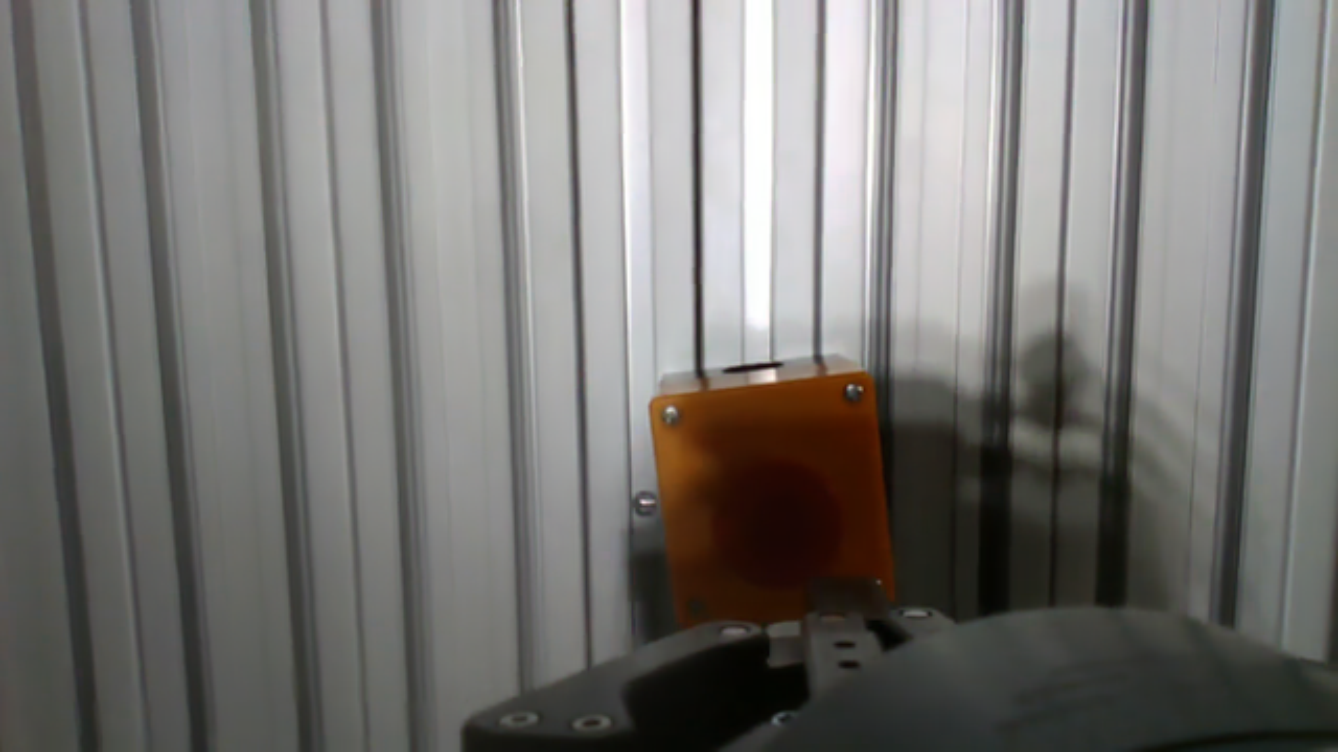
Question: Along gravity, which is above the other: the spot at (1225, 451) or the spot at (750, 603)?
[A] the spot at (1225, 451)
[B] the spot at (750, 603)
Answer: [B] the spot at (750, 603)

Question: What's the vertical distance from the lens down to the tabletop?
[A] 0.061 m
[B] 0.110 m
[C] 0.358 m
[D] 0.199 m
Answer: [C] 0.358 m

